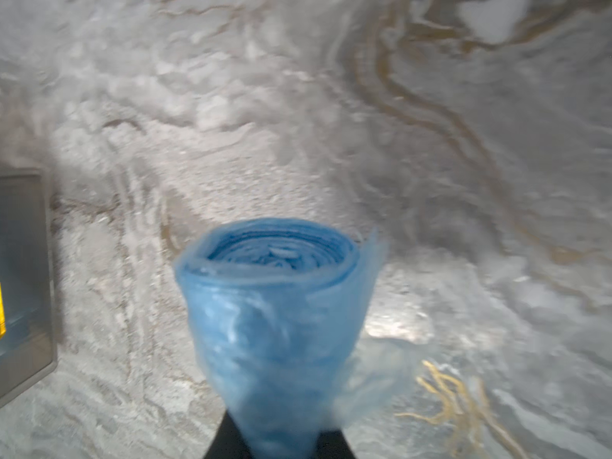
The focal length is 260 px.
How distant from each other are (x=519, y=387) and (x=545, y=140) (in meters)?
0.099

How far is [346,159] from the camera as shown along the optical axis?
0.416 ft

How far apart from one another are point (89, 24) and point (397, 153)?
204 mm

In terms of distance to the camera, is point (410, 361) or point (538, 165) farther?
point (410, 361)

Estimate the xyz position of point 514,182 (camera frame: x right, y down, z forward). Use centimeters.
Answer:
(8.2, -1.8, 11.2)

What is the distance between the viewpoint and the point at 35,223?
191 millimetres

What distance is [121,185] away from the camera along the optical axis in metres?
0.169

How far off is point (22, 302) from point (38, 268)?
1.10 inches

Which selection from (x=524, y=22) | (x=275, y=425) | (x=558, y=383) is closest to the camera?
(x=275, y=425)

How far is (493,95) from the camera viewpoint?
4.24 inches

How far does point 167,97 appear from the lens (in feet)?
0.478

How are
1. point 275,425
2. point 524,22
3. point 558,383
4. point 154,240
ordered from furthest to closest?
point 154,240
point 558,383
point 524,22
point 275,425

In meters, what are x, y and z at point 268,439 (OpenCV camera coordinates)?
(-0.009, 0.047, 0.062)

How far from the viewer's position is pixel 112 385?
0.220m

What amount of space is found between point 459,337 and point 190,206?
159 mm

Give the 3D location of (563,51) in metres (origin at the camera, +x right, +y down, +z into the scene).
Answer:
(0.090, -0.059, 0.100)

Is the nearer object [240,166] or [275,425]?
[275,425]

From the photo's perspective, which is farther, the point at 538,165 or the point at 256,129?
the point at 256,129

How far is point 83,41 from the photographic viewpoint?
154 mm

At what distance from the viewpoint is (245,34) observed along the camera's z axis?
0.127m

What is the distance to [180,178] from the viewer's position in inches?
6.09

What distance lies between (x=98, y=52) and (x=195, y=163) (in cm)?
9.7
